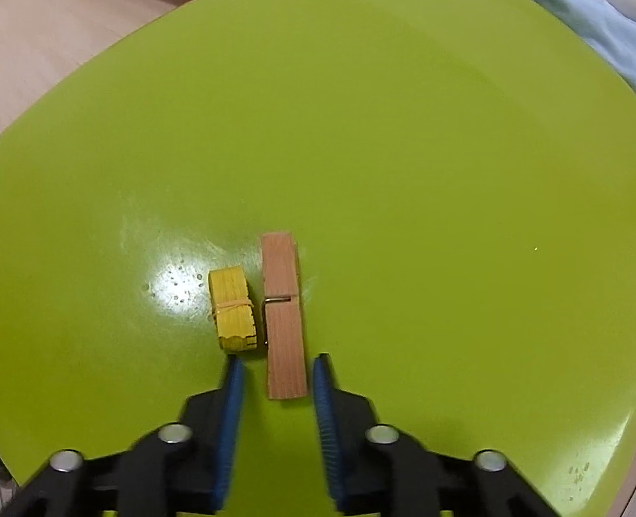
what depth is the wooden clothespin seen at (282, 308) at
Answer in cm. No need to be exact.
About 12 cm.

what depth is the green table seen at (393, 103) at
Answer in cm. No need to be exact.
About 18 cm.

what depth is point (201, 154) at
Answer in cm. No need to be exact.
About 16 cm.

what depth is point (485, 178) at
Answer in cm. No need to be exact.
About 17 cm.

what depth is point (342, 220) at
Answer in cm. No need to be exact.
About 15 cm.

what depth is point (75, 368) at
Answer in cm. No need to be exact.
About 11 cm.

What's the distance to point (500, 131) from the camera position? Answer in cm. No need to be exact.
19 cm.

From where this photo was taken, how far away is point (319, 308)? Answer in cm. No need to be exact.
14 cm.

